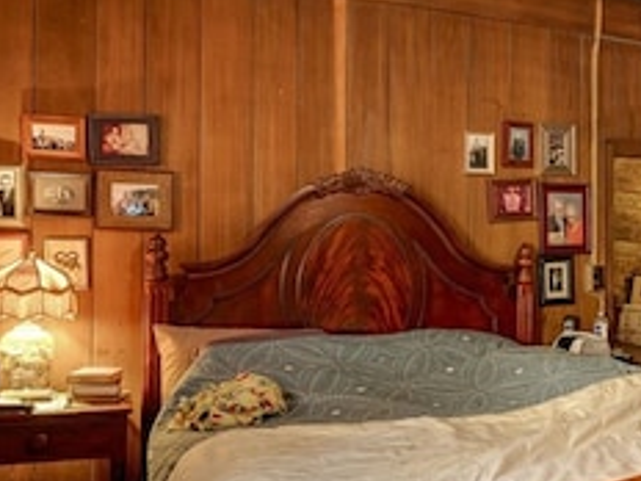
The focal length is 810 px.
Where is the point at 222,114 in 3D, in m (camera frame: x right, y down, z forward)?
(-0.38, -0.52, 3.49)

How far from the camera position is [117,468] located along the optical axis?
2.90 metres

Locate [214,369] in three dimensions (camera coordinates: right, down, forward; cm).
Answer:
(-34, 43, 282)

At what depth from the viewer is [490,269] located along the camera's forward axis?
3632 millimetres

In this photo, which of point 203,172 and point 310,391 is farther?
point 203,172

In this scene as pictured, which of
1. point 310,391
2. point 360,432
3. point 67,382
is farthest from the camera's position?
point 67,382

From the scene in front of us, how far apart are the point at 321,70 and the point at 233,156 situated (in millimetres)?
542

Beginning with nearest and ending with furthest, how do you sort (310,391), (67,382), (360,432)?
1. (360,432)
2. (310,391)
3. (67,382)

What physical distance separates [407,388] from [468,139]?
1402mm

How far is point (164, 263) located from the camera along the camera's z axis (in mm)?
3285

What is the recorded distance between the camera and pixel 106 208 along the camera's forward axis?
11.1ft

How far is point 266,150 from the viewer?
3524 millimetres

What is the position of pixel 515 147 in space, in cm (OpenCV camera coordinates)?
(94, -44, 378)

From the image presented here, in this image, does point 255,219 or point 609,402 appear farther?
point 255,219

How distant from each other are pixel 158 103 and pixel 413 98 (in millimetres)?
1094

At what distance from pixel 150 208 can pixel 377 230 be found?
0.92 meters

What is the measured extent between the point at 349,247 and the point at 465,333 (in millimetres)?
622

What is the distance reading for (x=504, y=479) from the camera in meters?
1.63

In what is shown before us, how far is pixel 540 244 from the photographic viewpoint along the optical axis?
150 inches

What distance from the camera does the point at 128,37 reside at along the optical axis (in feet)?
11.2

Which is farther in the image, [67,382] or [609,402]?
[67,382]

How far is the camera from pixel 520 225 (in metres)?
3.80

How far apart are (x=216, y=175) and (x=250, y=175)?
0.44ft
